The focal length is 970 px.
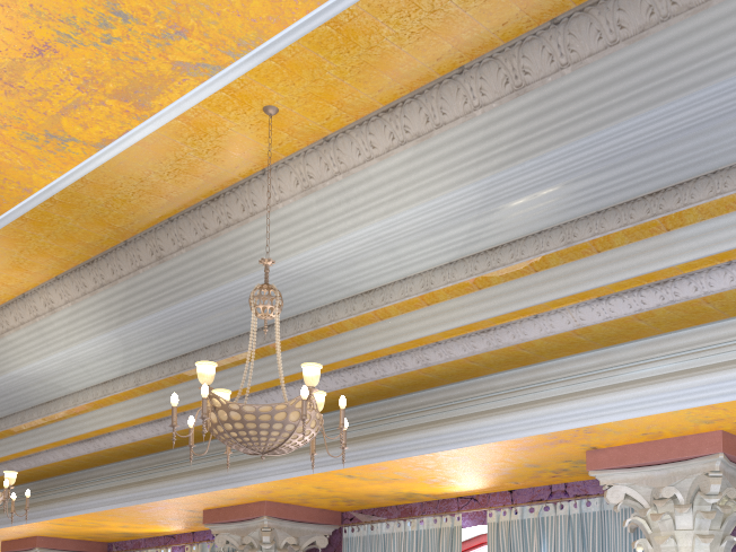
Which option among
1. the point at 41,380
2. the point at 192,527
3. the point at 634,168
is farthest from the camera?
the point at 192,527

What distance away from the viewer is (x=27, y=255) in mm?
8293

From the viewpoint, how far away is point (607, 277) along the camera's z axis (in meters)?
5.77

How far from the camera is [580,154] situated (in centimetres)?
557

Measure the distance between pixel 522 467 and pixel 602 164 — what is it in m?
2.94

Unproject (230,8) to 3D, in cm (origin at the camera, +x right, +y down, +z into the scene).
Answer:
(-31, -59, 247)

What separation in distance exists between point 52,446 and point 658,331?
6772 millimetres

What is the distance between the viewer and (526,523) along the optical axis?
8.35 metres

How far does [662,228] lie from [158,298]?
4099mm

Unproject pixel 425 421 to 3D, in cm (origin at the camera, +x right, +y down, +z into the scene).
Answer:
(43, 108, 732)

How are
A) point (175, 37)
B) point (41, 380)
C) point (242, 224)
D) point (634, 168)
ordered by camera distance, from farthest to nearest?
point (41, 380)
point (242, 224)
point (634, 168)
point (175, 37)

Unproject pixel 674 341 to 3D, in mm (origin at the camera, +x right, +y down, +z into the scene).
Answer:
(1959, 405, 6242)

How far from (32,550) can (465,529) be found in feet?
22.1

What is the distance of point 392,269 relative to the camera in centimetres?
677

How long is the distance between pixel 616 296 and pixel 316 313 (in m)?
2.34

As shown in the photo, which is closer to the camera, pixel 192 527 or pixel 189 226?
pixel 189 226

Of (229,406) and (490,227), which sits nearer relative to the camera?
(229,406)

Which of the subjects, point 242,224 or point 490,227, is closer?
point 490,227

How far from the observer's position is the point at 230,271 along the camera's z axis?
7359mm

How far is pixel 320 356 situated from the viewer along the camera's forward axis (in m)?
7.40

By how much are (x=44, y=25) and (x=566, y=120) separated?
3422mm

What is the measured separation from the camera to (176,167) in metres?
6.88

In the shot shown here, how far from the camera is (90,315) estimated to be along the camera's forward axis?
858 centimetres
